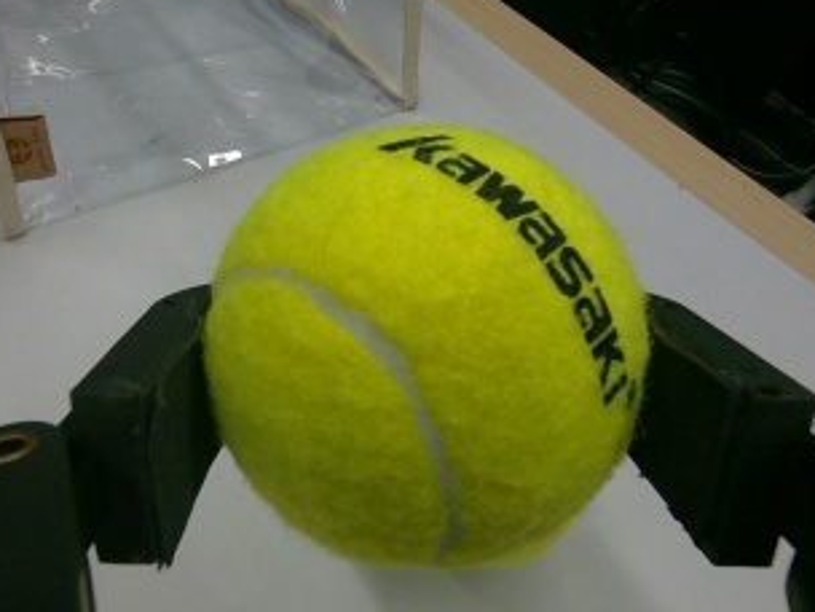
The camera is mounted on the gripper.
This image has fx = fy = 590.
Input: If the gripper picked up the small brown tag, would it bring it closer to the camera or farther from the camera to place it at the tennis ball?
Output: closer
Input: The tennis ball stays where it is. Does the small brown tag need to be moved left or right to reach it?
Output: right
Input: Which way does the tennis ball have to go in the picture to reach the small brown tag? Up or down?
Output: up
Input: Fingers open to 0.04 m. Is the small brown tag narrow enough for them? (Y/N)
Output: Y
